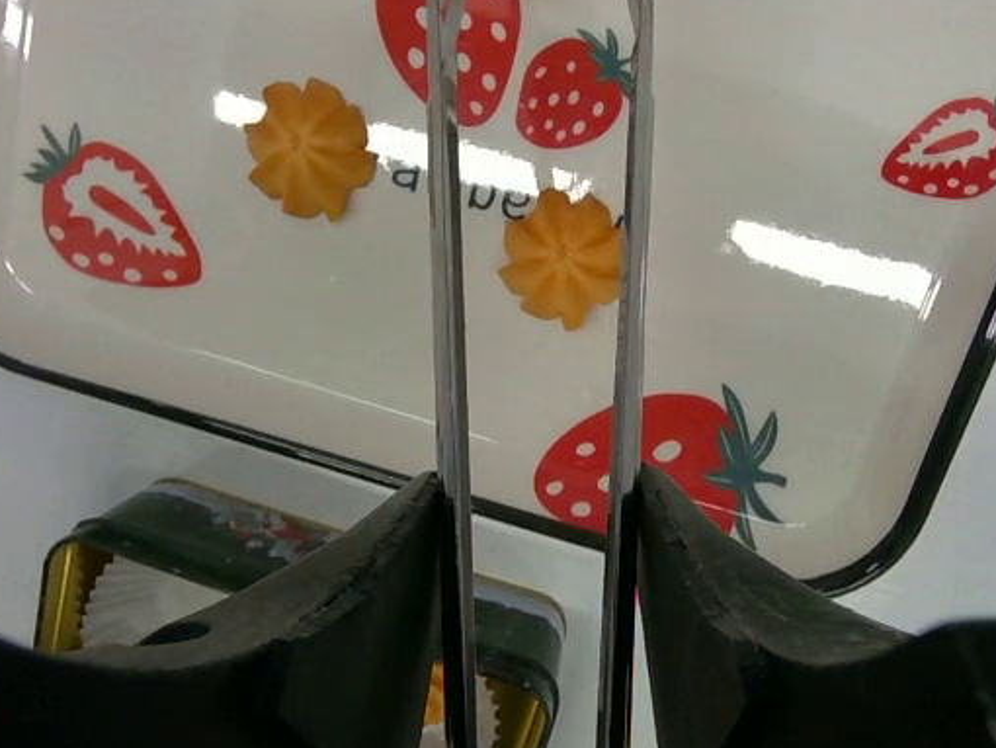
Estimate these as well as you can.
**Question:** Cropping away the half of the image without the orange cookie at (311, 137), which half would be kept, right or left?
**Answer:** left

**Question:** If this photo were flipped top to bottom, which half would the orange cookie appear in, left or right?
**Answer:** left

